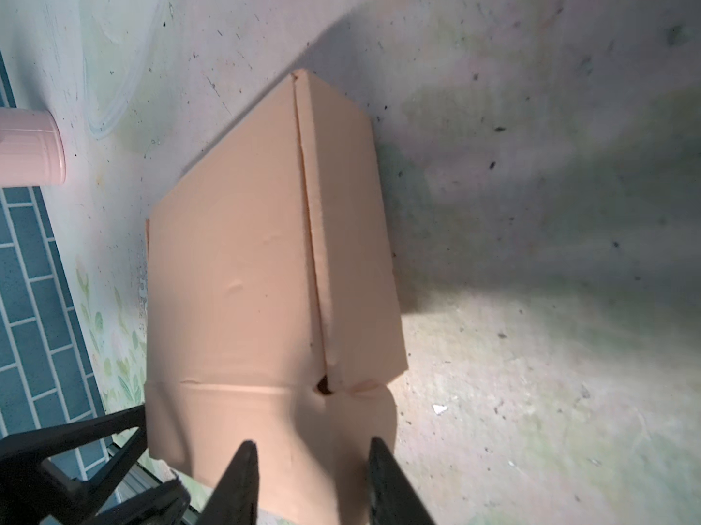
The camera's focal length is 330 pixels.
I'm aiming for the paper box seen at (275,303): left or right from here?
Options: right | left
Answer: left
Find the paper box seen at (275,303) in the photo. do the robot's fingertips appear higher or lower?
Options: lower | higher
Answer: lower
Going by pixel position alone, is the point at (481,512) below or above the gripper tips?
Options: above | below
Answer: below
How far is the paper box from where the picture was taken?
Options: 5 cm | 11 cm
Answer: 11 cm
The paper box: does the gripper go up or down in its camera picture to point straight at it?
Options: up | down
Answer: up
